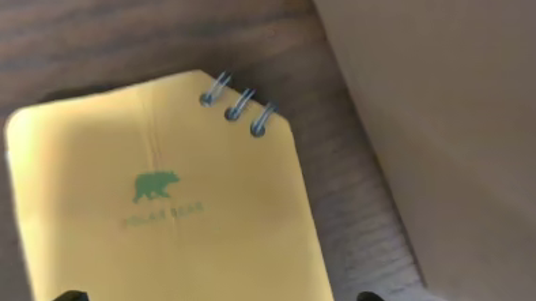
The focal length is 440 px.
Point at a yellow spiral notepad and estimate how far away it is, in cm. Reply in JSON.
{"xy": [173, 221], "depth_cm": 12.2}
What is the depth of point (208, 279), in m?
0.120
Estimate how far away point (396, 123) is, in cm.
11.3
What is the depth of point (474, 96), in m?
0.077
